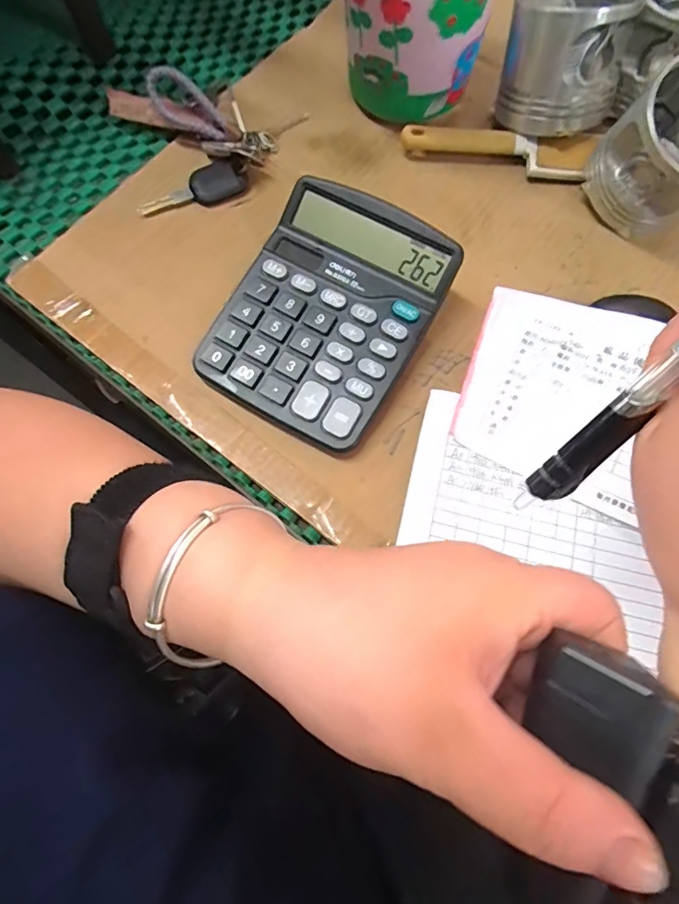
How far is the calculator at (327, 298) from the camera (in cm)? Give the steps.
Edges: (393, 204), (265, 418)
Actual size ≈ 15.2 cm
Size in the image = √((393 - 265)² + (418 - 204)²) = 249 px
Focal length ≈ 480 px
Distance = focal length · actual size / size in the image = 480 · 15.2 / 249 = 29.3 cm
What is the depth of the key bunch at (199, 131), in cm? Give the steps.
Edges: (109, 113), (306, 114)
Actual size ≈ 14.4 cm
Size in the image = √((306 - 109)² + (114 - 113)²) = 197 px
Distance = focal length · actual size / size in the image = 480 · 14.4 / 197 = 35.1 cm
